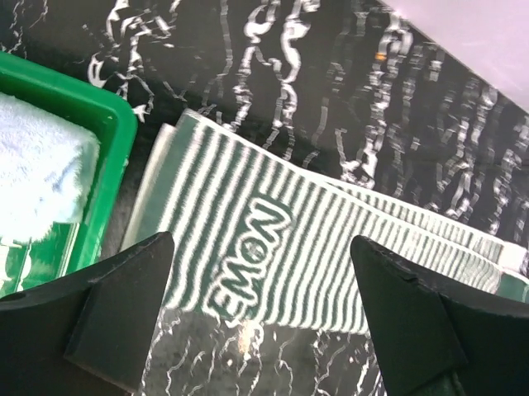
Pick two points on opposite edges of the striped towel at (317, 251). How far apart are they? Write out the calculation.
Actual span: about 17.9 cm
Edges: (286, 325), (345, 185)
Span in pixels = sqrt((345 - 286)^2 + (325 - 185)^2) = 152 px
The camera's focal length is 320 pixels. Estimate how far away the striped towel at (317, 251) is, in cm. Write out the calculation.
Depth = focal length * actual span / span in pixels = 320 * 17.9 / 152 = 37.7 cm
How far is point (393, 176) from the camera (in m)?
0.424
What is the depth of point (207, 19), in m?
0.287
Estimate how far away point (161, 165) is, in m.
0.288
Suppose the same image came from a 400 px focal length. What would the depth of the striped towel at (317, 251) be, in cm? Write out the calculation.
Depth = focal length * actual span / span in pixels = 400 * 17.9 / 152 = 47.1 cm
